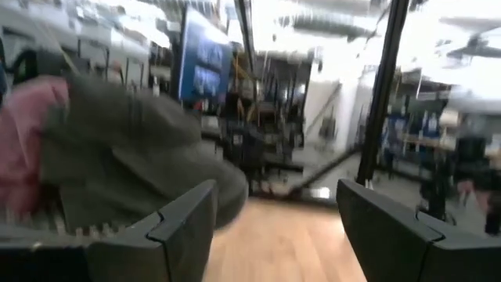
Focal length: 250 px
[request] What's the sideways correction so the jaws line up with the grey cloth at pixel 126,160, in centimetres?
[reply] 13.6 centimetres left.
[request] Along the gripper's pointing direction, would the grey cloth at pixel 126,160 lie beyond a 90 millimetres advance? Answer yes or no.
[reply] Yes.
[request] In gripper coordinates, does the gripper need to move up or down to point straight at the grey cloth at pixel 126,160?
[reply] Down.
